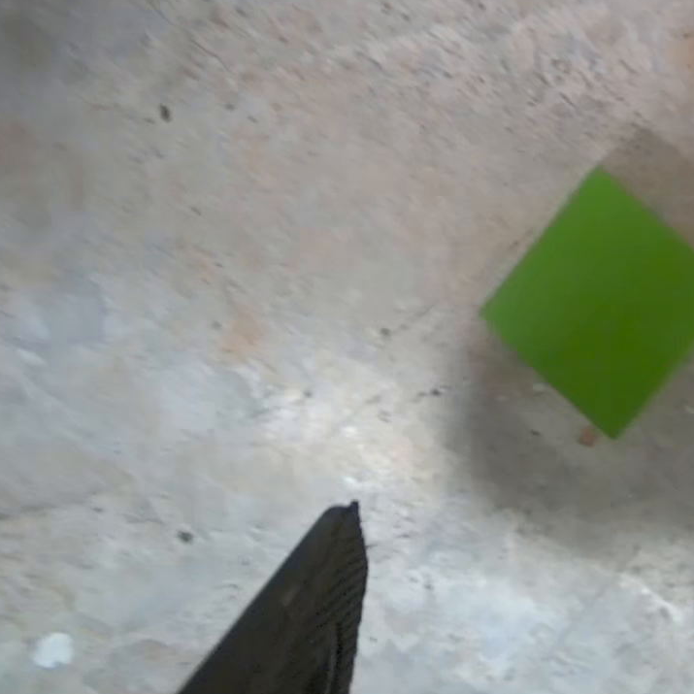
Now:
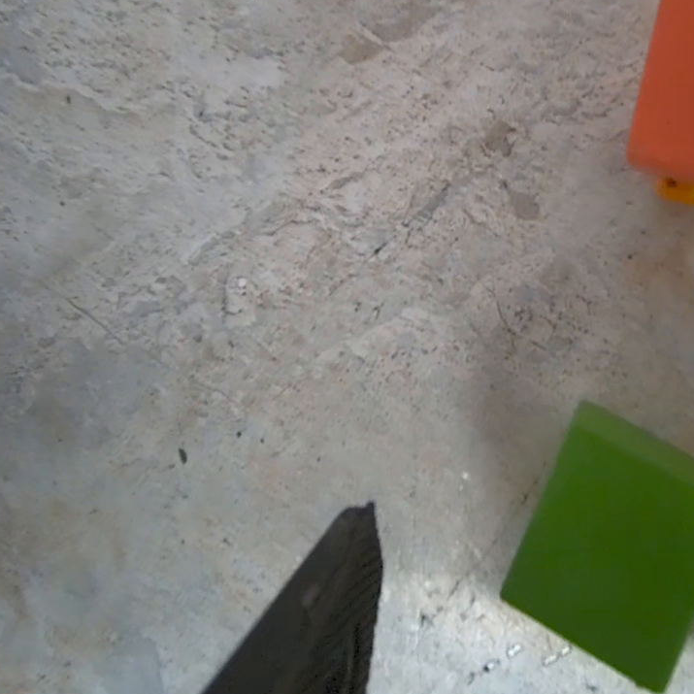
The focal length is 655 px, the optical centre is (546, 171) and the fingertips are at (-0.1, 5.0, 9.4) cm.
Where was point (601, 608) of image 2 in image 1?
[575, 355]
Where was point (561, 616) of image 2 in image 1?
[534, 346]
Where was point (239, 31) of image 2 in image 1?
out of view
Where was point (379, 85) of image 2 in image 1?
out of view
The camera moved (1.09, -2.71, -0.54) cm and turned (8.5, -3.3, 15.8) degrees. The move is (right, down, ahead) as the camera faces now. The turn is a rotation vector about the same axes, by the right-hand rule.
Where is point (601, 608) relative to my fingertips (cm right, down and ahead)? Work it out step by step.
Same point in image 1: (575, 355)
Lens distortion: small, but non-square pixels can throw off triangulation
Estimated depth ≈ 10.3 cm
Right of the camera ≈ 0.9 cm
Down from the camera ≈ 6.4 cm
Offset = (right, down, depth) − fingertips = (0.9, 6.4, 10.3) − (-0.1, 5.0, 9.4) = (1.0, 1.4, 0.9) cm
If I closed now, would that point be between the fingertips? maybe
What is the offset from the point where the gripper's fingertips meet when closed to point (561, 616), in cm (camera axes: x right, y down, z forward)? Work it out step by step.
Same point in image 1: (534, 346)
Lens distortion: small, but non-square pixels can throw off triangulation
Estimated depth ≈ 10.4 cm
Right of the camera ≈ 0.3 cm
Down from the camera ≈ 6.6 cm
Offset = (right, down, depth) − fingertips = (0.3, 6.6, 10.4) − (-0.1, 5.0, 9.4) = (0.4, 1.6, 1.0) cm
If I closed now, would that point be between the fingertips? no
